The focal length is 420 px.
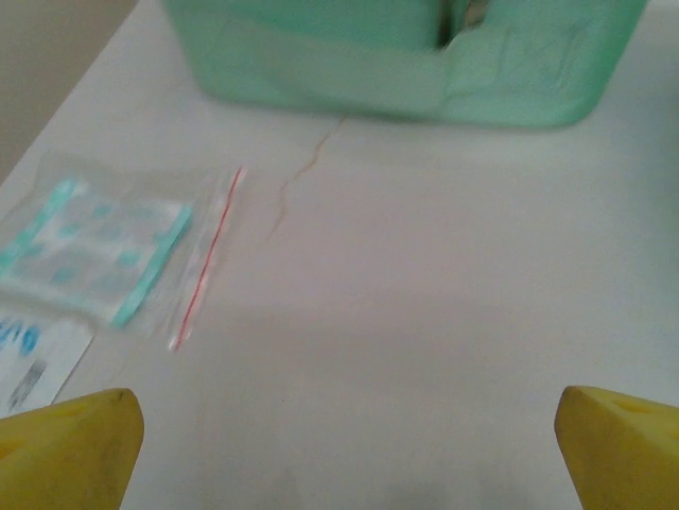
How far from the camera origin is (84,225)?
219 millimetres

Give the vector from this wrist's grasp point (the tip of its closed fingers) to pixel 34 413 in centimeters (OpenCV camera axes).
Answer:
(-6.0, -0.4, -1.5)

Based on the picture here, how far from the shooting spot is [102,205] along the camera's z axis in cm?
22.5

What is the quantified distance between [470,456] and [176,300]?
5.49 inches

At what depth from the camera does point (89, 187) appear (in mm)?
235

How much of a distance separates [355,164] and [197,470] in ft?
0.521

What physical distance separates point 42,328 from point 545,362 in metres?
0.217

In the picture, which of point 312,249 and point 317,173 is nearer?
point 312,249

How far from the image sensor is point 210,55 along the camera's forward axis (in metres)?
0.238

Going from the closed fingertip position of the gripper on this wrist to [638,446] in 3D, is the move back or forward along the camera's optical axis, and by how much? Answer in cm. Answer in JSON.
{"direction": "back", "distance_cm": 2.4}

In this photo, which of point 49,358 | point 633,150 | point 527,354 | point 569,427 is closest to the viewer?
point 569,427

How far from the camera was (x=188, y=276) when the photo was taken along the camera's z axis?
19.9cm

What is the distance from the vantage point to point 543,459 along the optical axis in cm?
14.0

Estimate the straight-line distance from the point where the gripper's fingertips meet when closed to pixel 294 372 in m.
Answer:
0.078

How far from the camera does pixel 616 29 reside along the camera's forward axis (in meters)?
0.176

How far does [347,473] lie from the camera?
0.479ft

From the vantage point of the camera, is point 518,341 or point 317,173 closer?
point 518,341

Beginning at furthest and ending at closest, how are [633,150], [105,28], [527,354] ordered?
[105,28]
[633,150]
[527,354]

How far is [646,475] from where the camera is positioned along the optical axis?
67 millimetres

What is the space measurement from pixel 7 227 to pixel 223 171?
12.1 centimetres

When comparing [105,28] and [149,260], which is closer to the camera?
[149,260]

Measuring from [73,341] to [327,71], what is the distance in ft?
0.583

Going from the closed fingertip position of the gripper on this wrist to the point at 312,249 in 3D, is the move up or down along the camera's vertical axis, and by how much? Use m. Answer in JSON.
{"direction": "up", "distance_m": 0.037}

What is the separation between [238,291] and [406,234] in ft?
0.271

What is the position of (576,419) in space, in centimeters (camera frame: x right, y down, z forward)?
(4.9, 3.4, 8.6)

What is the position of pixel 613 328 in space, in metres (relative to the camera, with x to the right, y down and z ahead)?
(0.106, 0.029, 0.160)

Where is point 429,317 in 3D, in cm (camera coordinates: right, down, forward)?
(3.7, 2.6, 17.3)
